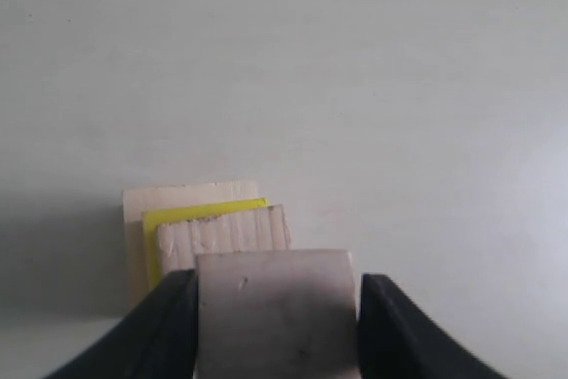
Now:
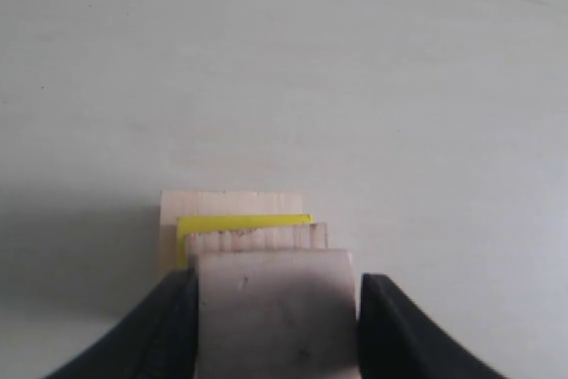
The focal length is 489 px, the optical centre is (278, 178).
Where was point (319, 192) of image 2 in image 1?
[271, 177]
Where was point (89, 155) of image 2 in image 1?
[44, 162]
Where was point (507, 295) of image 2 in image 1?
[448, 253]
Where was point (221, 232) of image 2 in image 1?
[189, 221]
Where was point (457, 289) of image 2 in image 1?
[404, 253]
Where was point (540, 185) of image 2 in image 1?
[468, 151]
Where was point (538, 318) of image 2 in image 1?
[476, 270]
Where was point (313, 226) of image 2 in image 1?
[271, 209]
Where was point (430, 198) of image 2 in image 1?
[373, 173]
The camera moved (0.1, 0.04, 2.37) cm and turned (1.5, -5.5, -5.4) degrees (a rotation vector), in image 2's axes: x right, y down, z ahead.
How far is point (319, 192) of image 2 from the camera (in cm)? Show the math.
Same point in image 1: (271, 177)
Lens distortion: small
Without the rotation = (271, 177) rotated by (-1.5, 5.5, 5.4) degrees = (317, 191)
Shift in x = 317 − 319 = -2 px, too small to triangulate
Estimated depth ≈ 37.1 cm
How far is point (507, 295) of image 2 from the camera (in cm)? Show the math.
Same point in image 1: (448, 253)
Lens distortion: small
Without the rotation = (448, 253) rotated by (-1.5, 5.5, 5.4) degrees = (495, 288)
Shift in x = 495 − 507 = -12 px
Pixels from centre = 495 − 278 = 217 px
Depth = (focal length × move right − pixels from centre × move ahead) ÷ shift = (489 × 0.1 − 217 × 2.37) ÷ (-12) = (48.9 − 514.29) ÷ (-12) = -465.39 ÷ (-12) = 38.8 cm
